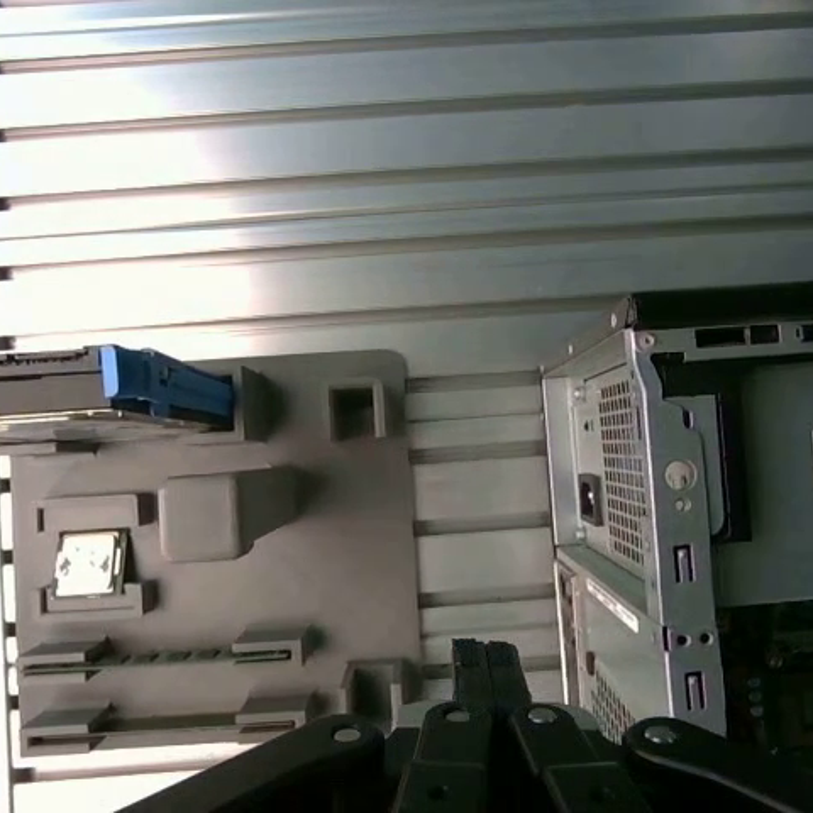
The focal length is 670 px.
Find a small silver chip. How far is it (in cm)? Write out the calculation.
Location: (90, 554)
Endpoints: (56, 564), (122, 564)
Size in the image = 122 - 56 = 66 px
Physical size: about 3.5 cm
Distance = focal length * physical size / size in the image = 670 * 3.5 / 66 = 35.5 cm
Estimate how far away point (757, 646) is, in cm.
34.9
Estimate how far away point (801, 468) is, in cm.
21.8
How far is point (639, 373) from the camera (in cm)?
20.8
